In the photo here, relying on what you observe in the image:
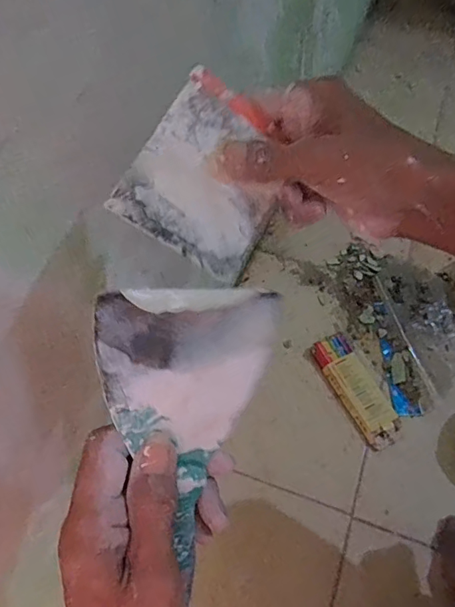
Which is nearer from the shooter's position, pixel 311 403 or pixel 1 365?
pixel 1 365

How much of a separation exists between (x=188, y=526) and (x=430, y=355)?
23.98 inches

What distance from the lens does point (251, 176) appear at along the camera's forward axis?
0.273m

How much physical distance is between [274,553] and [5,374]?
1.568 ft

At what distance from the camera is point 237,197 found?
0.277 m

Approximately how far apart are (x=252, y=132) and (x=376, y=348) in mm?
576

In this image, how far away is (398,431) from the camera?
70.6 cm

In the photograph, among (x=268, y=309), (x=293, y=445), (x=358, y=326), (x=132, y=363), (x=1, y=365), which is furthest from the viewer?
(x=358, y=326)

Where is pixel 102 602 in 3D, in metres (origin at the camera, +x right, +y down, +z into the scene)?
(-0.052, 0.125, 0.202)

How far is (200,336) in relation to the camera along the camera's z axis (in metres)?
0.234

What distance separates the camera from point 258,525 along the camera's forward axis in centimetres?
65.3

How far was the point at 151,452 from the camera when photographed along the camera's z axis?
22.9 cm

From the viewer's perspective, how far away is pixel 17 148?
10.62 inches

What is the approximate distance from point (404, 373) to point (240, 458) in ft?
0.949

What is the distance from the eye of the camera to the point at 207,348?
0.238m

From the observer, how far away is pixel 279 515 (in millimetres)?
659

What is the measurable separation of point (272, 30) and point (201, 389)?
1.708 ft

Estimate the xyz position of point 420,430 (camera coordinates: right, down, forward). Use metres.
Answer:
(0.281, 0.185, 0.705)

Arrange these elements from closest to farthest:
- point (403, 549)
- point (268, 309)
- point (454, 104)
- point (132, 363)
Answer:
point (132, 363)
point (268, 309)
point (454, 104)
point (403, 549)

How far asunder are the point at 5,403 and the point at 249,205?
20.4 centimetres

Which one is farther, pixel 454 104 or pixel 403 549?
pixel 403 549

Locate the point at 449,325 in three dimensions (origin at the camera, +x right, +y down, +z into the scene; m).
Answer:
(0.367, 0.036, 0.799)
